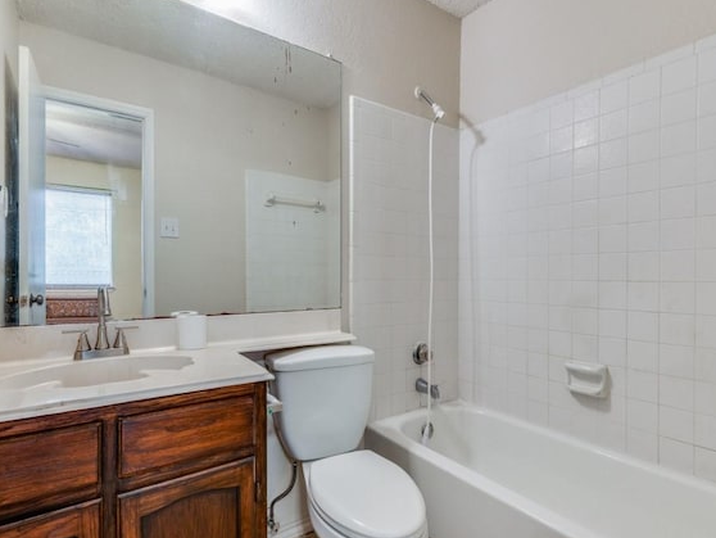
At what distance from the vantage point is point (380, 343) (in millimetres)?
1903

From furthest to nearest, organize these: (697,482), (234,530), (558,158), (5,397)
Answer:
(558,158)
(697,482)
(234,530)
(5,397)

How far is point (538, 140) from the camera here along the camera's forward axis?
1.91 meters

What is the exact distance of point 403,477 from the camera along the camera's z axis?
53.5 inches

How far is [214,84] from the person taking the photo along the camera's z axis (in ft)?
5.15

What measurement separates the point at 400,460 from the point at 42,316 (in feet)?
4.51

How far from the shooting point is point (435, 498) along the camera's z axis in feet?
4.94

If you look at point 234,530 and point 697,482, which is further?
point 697,482

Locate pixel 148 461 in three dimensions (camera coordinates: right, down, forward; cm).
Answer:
(-48, 44, 89)

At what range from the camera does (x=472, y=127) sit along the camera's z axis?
2.20 m

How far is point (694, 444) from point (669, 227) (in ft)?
2.48

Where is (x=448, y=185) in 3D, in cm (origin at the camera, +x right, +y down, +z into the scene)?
(48, -44, 221)

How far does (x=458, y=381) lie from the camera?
222cm

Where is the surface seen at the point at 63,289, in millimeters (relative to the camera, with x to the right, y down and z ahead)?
(-923, 65, 1244)

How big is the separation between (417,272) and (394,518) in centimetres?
115

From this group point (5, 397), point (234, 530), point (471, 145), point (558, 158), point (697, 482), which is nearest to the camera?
point (5, 397)

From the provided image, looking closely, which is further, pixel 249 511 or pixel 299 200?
pixel 299 200

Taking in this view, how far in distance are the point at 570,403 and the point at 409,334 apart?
743 millimetres

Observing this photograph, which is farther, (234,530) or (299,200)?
(299,200)

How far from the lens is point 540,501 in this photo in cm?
173

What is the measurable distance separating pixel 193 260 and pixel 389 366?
1.01 metres

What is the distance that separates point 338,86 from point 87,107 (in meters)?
0.99

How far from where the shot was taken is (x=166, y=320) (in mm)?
1393
